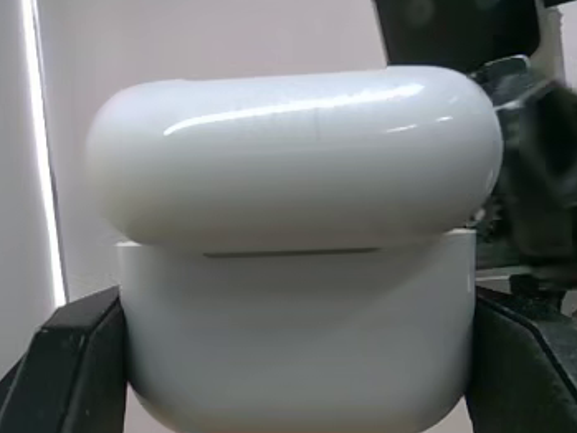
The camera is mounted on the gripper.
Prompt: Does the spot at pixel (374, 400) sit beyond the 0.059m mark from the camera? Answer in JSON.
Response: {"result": true}

